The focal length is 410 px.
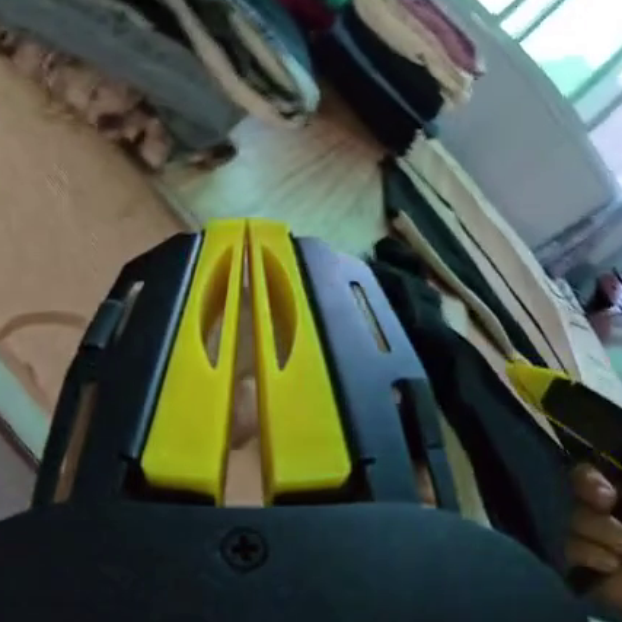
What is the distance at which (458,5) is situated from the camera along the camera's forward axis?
209.5cm

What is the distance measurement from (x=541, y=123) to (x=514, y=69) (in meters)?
0.393

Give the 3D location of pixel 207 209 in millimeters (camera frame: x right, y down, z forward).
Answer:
(-76, -75, 291)

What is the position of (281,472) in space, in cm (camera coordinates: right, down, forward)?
(-0.4, 2.7, 6.8)

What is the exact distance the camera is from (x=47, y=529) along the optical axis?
0.048 meters

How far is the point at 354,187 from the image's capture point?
57.7cm

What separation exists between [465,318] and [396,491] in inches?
24.49

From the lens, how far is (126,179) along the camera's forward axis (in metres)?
0.250

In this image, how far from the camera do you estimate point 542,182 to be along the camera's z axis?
253.3 cm

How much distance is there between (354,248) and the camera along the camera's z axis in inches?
18.43

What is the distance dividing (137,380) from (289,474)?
3.3 centimetres

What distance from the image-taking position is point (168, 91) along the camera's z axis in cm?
21.8

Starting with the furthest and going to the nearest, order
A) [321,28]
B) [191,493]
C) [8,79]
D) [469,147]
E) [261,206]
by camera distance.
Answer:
[469,147] → [321,28] → [261,206] → [8,79] → [191,493]

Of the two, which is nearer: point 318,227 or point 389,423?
point 389,423

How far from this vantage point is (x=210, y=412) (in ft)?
0.242

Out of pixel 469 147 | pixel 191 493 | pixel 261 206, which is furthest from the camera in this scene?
pixel 469 147

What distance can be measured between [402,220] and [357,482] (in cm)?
55.7

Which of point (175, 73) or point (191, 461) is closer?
point (191, 461)

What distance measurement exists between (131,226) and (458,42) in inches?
33.03

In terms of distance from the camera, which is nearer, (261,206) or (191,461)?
(191,461)

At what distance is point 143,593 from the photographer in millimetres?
46

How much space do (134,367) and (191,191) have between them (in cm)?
24.1

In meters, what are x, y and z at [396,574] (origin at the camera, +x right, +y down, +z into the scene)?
(0.013, 0.038, 0.053)
